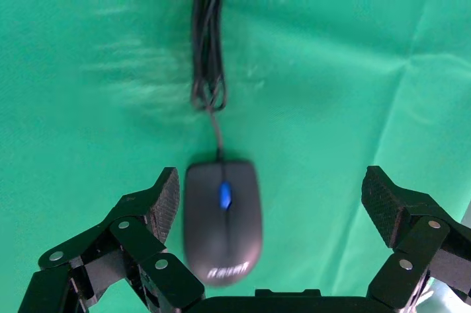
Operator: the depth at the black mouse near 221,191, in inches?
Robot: The depth is 7.4 inches.
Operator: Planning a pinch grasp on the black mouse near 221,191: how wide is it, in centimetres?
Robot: Maybe 5.4 centimetres.
